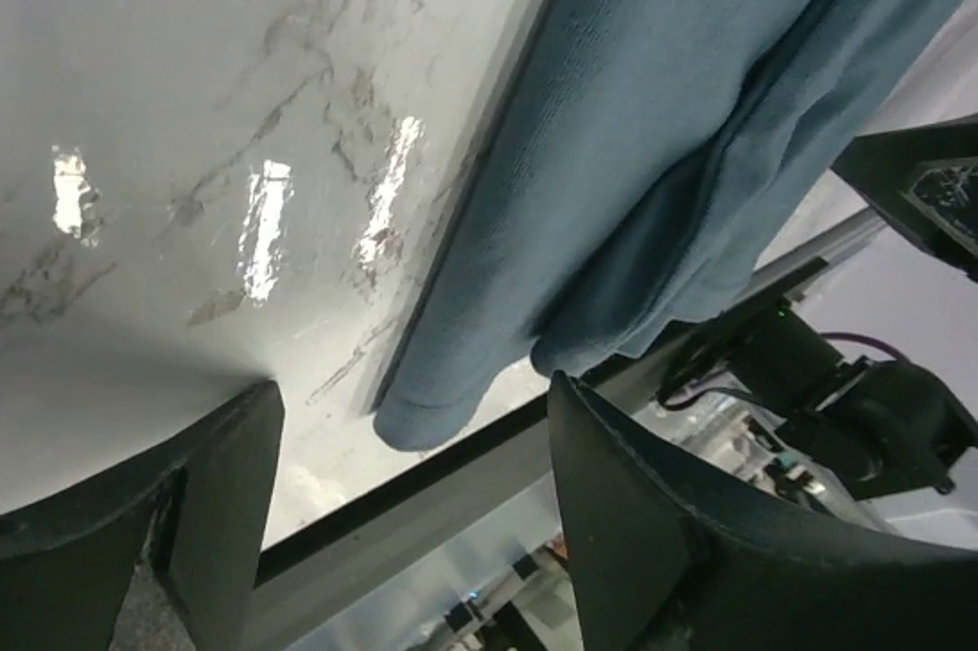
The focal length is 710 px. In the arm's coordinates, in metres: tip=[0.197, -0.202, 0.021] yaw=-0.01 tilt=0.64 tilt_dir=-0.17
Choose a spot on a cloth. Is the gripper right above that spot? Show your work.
Cloth: at (736, 17)
Spot straight below the gripper: (358, 335)
Gap right in the picture ≈ 0.080 m
Gap up in the picture ≈ 0.055 m
Picture right, in the arm's axes = (cos(yaw), sin(yaw)) = (cos(-0.01), sin(-0.01)) = (1.000, -0.010)
Picture up, in the arm's axes = (-sin(yaw), cos(yaw)) = (0.010, 1.000)
Move = gap right × picture right + gap up × picture up = 0.080 × (1.000, -0.010) + 0.055 × (0.010, 1.000) = (0.081, 0.054) m
Goal = tip + move = (0.197, -0.202) + (0.081, 0.054) = (0.278, -0.148) m
Length of the move = √(0.081² + 0.054²) = 0.097 m
Lined up (within 0.02 m)? 0.097 ≥ 0.02, so no
